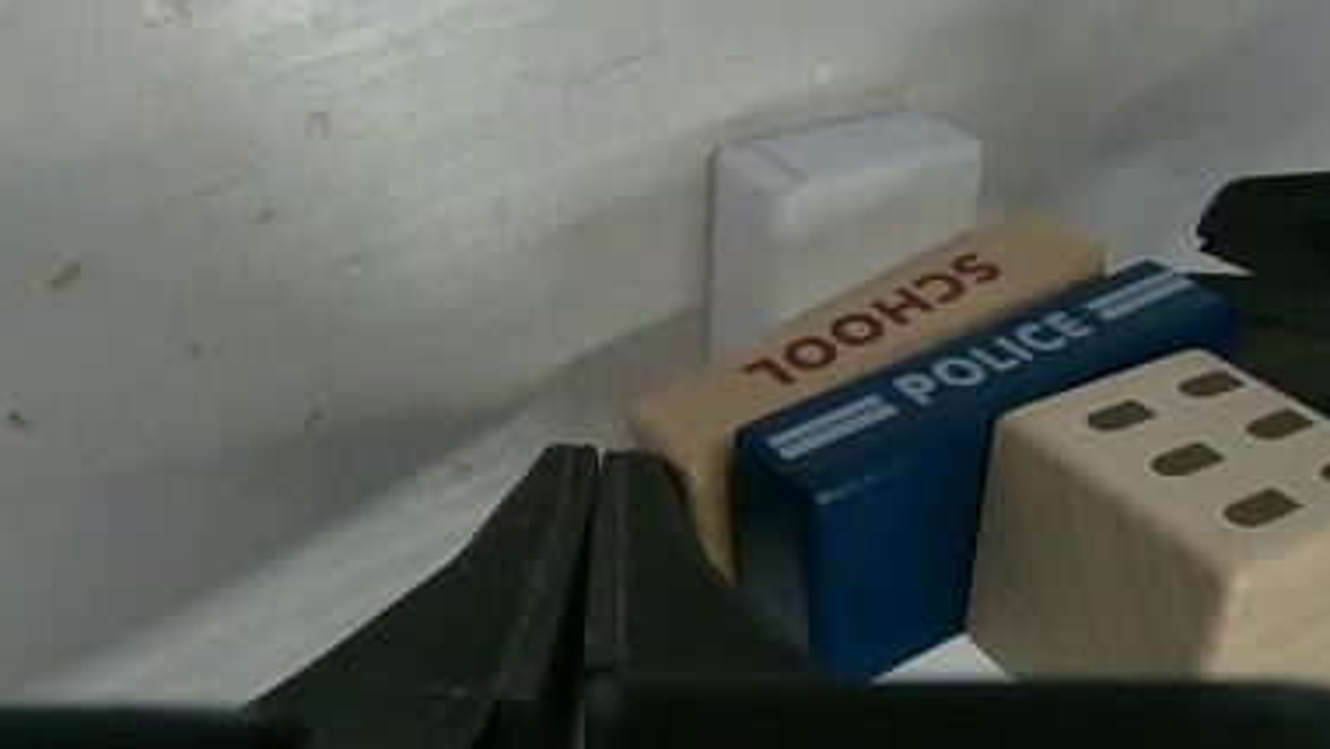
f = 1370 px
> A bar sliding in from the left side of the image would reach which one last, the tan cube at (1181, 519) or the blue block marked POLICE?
the tan cube
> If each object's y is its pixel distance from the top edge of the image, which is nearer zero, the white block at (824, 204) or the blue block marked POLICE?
the white block
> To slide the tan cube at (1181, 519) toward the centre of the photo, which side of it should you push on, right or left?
right
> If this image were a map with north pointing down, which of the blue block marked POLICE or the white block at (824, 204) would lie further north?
the blue block marked POLICE
